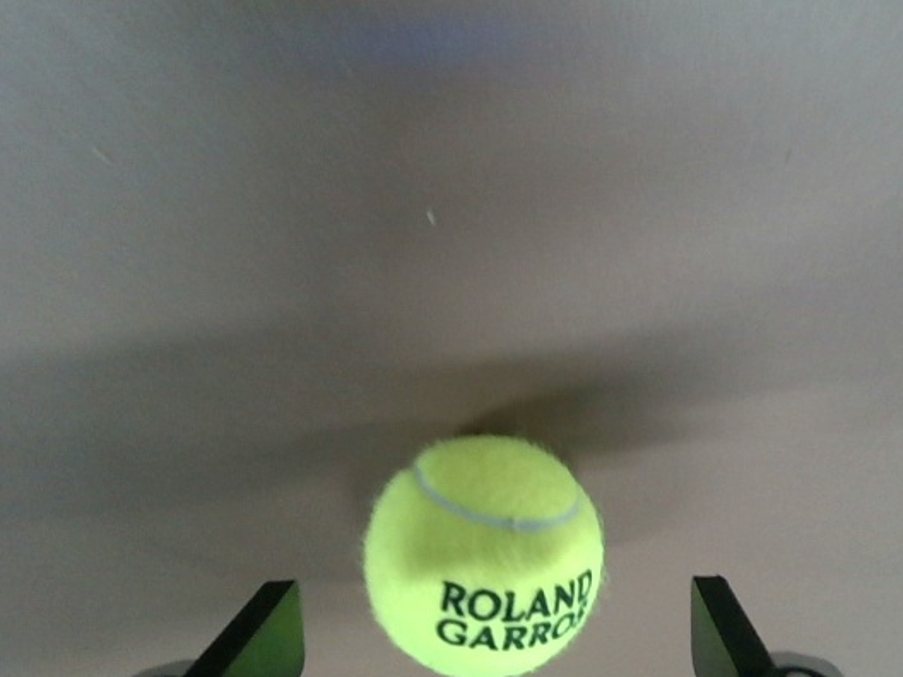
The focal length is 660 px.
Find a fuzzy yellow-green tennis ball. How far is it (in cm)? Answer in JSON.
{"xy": [481, 556], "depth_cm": 16.5}
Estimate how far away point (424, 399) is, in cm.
20.4
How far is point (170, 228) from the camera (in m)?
0.17
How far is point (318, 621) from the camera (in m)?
0.25
